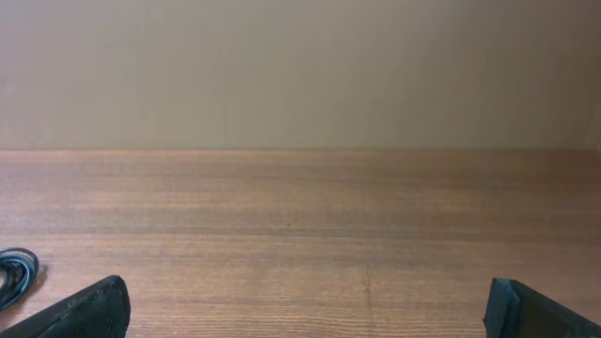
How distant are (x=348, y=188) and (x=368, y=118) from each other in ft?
0.48

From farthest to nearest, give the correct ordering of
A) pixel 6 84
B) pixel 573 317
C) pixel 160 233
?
pixel 6 84
pixel 160 233
pixel 573 317

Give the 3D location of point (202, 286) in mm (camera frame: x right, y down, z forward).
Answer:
(-91, 108, 357)

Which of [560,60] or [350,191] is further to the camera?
[560,60]

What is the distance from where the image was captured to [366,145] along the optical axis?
625 millimetres

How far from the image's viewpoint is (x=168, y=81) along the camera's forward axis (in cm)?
58.1

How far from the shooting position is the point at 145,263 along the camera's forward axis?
38.4 centimetres

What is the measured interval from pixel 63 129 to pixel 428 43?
59.0 cm

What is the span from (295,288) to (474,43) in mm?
444

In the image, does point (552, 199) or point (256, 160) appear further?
point (256, 160)

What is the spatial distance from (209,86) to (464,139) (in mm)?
422

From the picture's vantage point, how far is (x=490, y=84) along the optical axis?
0.57m

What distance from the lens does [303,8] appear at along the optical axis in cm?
53.0

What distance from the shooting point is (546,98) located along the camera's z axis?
0.58 meters

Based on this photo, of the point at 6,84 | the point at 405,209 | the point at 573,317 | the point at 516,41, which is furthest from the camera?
the point at 6,84

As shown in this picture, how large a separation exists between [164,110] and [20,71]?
217 mm

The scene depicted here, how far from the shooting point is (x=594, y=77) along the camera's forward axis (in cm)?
56.8

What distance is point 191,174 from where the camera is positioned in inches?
21.77

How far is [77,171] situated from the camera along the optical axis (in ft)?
1.85

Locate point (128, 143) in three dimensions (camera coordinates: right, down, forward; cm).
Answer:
(-28.2, -4.2, 62.9)

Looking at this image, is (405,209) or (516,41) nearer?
(405,209)

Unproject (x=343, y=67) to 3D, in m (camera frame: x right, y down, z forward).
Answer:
(0.065, -0.155, 0.567)

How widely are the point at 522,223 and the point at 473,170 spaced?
13.4cm
